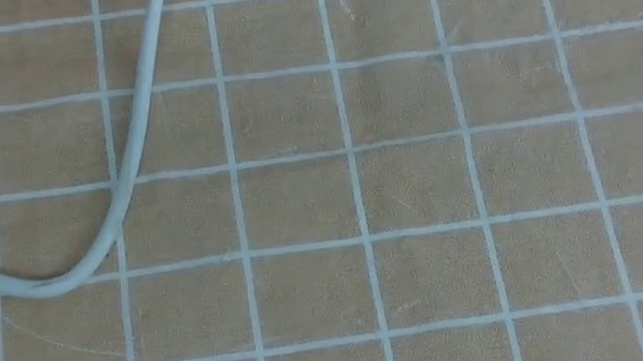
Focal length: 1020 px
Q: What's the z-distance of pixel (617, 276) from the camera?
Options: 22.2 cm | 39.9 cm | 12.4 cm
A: 39.9 cm
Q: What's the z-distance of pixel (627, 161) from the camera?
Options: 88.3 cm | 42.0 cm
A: 42.0 cm
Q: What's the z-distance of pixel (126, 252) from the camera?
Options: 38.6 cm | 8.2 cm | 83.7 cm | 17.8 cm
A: 38.6 cm
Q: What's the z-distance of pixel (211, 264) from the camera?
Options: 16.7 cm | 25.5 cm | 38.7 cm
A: 38.7 cm
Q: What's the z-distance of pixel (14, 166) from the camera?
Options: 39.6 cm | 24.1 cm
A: 39.6 cm
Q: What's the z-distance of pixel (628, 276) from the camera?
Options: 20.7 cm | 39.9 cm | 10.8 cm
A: 39.9 cm
